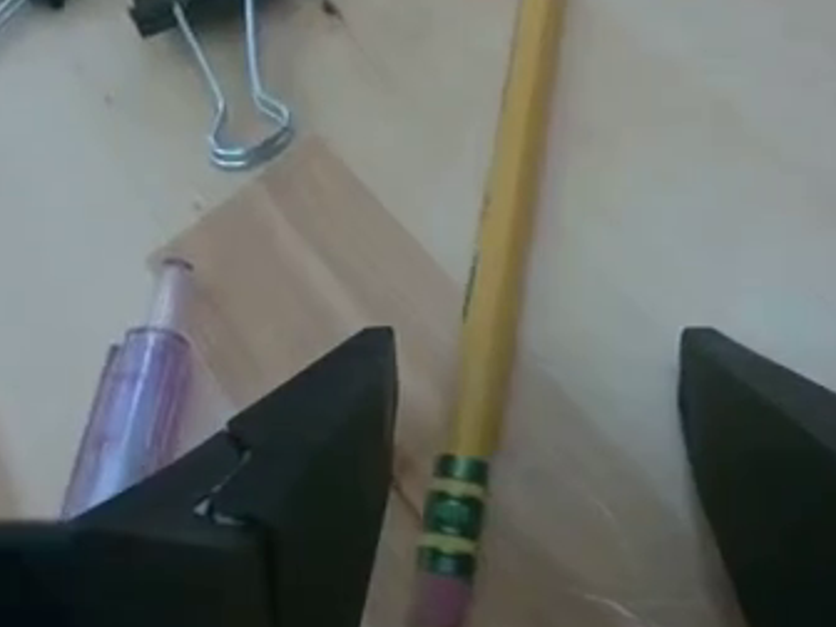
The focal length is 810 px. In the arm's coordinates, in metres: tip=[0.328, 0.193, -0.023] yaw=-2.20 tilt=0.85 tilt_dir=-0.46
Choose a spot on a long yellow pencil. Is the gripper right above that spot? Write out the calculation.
Long yellow pencil: at (511, 192)
Going straight down, the gripper lands at: (546, 367)
Error right in the picture ~ -0.004 m
Error up in the picture ~ 0.028 m
Picture right, in the arm's axes = (cos(yaw), sin(yaw)) = (cos(-2.20), sin(-2.20)) = (-0.589, -0.808)
Picture up, in the arm's axes = (-sin(yaw), cos(yaw)) = (0.808, -0.589)
Move = error right * picture right + error up * picture up = -0.004 * (-0.589, -0.808) + 0.028 * (0.808, -0.589) = (0.025, -0.013) m
New position = tip + move = (0.328, 0.193) + (0.025, -0.013) = (0.353, 0.180) m
Length of the move = sqrt(0.025**2 + (-0.013)**2) = 0.028 m
Lined up (within 0.02 m)? 0.028 >= 0.02, so no
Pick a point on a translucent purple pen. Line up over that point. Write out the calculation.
Translucent purple pen: at (140, 406)
Going straight down, the gripper lands at: (546, 367)
Error right in the picture ~ -0.059 m
Error up in the picture ~ -0.004 m
Picture right, in the arm's axes = (cos(yaw), sin(yaw)) = (cos(-2.20), sin(-2.20)) = (-0.589, -0.808)
Picture up, in the arm's axes = (-sin(yaw), cos(yaw)) = (0.808, -0.589)
Move = error right * picture right + error up * picture up = -0.059 * (-0.589, -0.808) + (-0.004) * (0.808, -0.589) = (0.032, 0.050) m
New position = tip + move = (0.328, 0.193) + (0.032, 0.050) = (0.360, 0.243) m
Length of the move = sqrt(0.032**2 + 0.050**2) = 0.059 m
Lined up before moving (within 0.02 m)? 0.059 >= 0.02, so no
